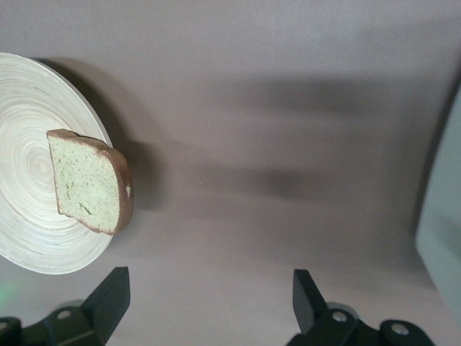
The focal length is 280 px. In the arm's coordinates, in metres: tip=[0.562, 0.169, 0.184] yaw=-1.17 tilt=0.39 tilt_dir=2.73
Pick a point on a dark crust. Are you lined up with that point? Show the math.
Dark crust: pixel (109, 153)
Where the gripper would land: (266, 168)
Gap right in the picture ≈ -0.174 m
Gap up in the picture ≈ 0.022 m
Picture right, in the arm's axes = (cos(yaw), sin(yaw)) = (cos(-1.17), sin(-1.17)) = (0.390, -0.921)
Picture up, in the arm's axes = (-sin(yaw), cos(yaw)) = (0.921, 0.390)
Move = gap right × picture right + gap up × picture up = -0.174 × (0.390, -0.921) + 0.022 × (0.921, 0.390) = (-0.048, 0.169) m
Target = tip + move = (0.562, 0.169) + (-0.048, 0.169) = (0.514, 0.338) m
Distance to move = √((-0.048)² + 0.169²) = 0.176 m
Lined up (within 0.02 m)? 0.176 ≥ 0.02, so no
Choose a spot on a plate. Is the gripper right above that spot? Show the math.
Plate: pixel (42, 241)
Where the gripper would land: (266, 168)
Gap right in the picture ≈ -0.356 m
Gap up in the picture ≈ -0.147 m
Picture right, in the arm's axes = (cos(yaw), sin(yaw)) = (cos(-1.17), sin(-1.17)) = (0.390, -0.921)
Picture up, in the arm's axes = (-sin(yaw), cos(yaw)) = (0.921, 0.390)
Move = gap right × picture right + gap up × picture up = -0.356 × (0.390, -0.921) + (-0.147) × (0.921, 0.390) = (-0.274, 0.271) m
Target = tip + move = (0.562, 0.169) + (-0.274, 0.271) = (0.288, 0.440) m
Distance to move = √((-0.274)² + 0.271²) = 0.385 m
Lined up (within 0.02 m)? 0.385 ≥ 0.02, so no
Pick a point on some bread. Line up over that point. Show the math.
Bread: pixel (94, 185)
Where the gripper would land: (266, 168)
Gap right in the picture ≈ -0.205 m
Gap up in the picture ≈ -0.023 m
Picture right, in the arm's axes = (cos(yaw), sin(yaw)) = (cos(-1.17), sin(-1.17)) = (0.390, -0.921)
Picture up, in the arm's axes = (-sin(yaw), cos(yaw)) = (0.921, 0.390)
Move = gap right × picture right + gap up × picture up = -0.205 × (0.390, -0.921) + (-0.023) × (0.921, 0.390) = (-0.101, 0.180) m
Target = tip + move = (0.562, 0.169) + (-0.101, 0.180) = (0.461, 0.349) m
Distance to move = √((-0.101)² + 0.180²) = 0.206 m
Already lined up (within 0.02 m)? 0.206 ≥ 0.02, so no
